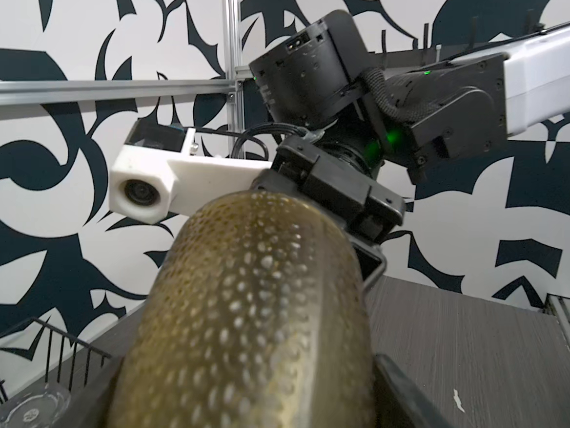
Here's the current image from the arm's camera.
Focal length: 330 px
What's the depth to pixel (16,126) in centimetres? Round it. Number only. 44
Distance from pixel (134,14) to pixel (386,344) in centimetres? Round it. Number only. 75
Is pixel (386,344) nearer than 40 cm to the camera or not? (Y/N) N.
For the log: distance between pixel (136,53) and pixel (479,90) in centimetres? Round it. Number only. 62
